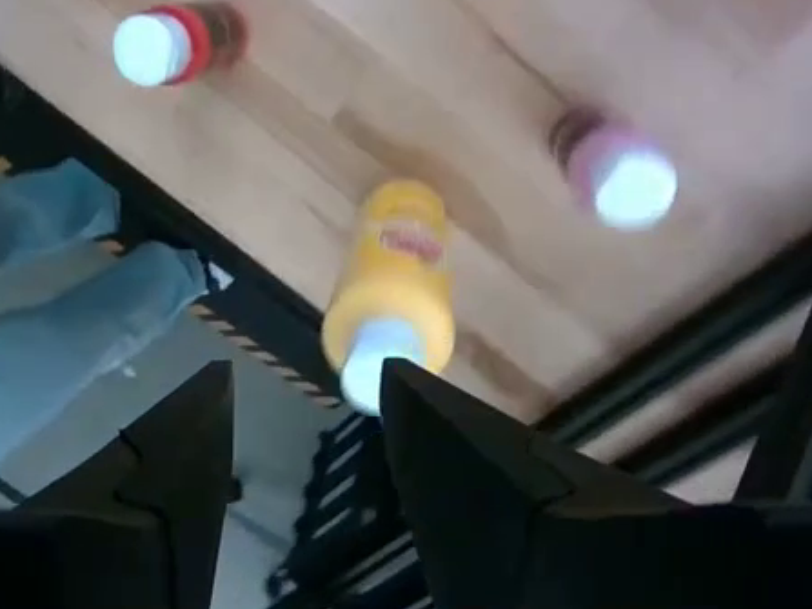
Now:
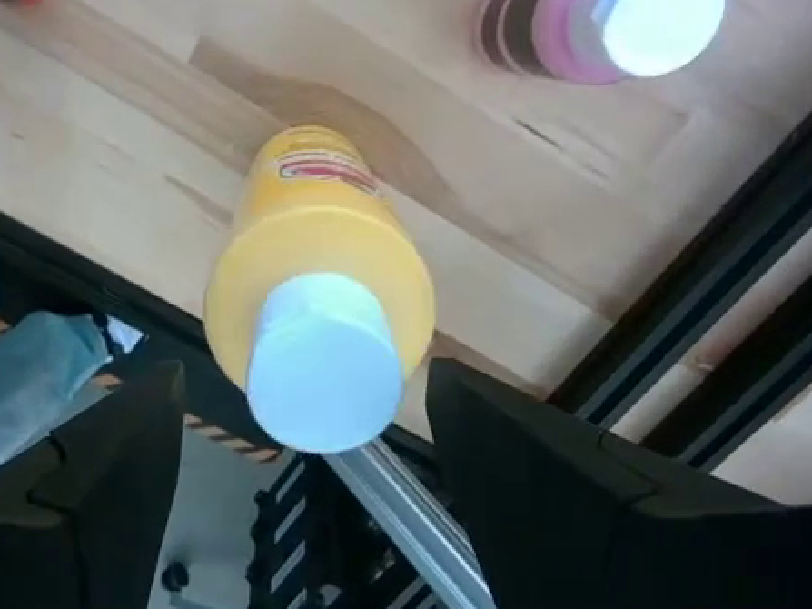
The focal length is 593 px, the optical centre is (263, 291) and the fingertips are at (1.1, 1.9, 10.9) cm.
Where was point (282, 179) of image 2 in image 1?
[381, 244]
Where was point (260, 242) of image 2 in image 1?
[365, 292]
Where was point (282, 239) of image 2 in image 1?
[377, 292]
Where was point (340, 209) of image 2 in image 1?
[411, 280]
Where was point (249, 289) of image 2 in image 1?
[352, 321]
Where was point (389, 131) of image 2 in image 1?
[470, 190]
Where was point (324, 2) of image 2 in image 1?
[438, 95]
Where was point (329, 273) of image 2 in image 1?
[397, 320]
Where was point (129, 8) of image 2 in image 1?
[296, 81]
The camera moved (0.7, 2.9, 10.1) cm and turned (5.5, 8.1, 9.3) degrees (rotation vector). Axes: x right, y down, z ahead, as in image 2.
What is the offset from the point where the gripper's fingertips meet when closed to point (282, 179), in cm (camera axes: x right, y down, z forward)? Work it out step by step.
Same point in image 1: (381, 244)
Lens distortion: small
Corrected for the turn = (381, 244) rotated by (-5.5, -8.1, -9.3) degrees = (291, 290)
Parallax in y = 290 - 179 = 111 px
Pixels from centre = 290 - 291 = -1 px
Depth = (focal length * move down - pixels from centre * move ahead) / parallax = (593 * 2.9 - (-1) * 10.1) / 111 = (1719.7 - (-10.1)) / 111 = 1729.8 / 111 = 15.6 cm
Right of the camera = (x - centre x) * depth / focal length = (282 - 263) * 15.6 / 593 = 0.5 cm
Down from the camera = (y - centre y) * depth / focal length = (179 - 291) * 15.6 / 593 = -2.9 cm
From the fingertips = (right, down, depth) - fingertips = (0.5, -2.9, 15.6) - (1.1, 1.9, 10.9) = (-0.6, -4.8, 4.7) cm
Would the fingertips close on that exact spot? no
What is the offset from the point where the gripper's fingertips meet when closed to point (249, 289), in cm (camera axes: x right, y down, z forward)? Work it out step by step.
Same point in image 1: (352, 321)
Lens distortion: small
Corrected for the turn = (352, 321) rotated by (-5.5, -8.1, -9.3) degrees = (276, 370)
Parallax in y = 370 - 289 = 81 px
Pixels from centre = 370 - 291 = 79 px
Depth = (focal length * move down - pixels from centre * move ahead) / parallax = (593 * 2.9 - 79 * 10.1) / 81 = (1719.7 - 797.9) / 81 = 921.8 / 81 = 11.4 cm
Right of the camera = (x - centre x) * depth / focal length = (249 - 263) * 11.4 / 593 = -0.3 cm
Down from the camera = (y - centre y) * depth / focal length = (289 - 291) * 11.4 / 593 = 0.0 cm
From the fingertips = (right, down, depth) - fingertips = (-0.3, 0.0, 11.4) - (1.1, 1.9, 10.9) = (-1.4, -1.9, 0.5) cm
Would the fingertips close on that exact spot? maybe
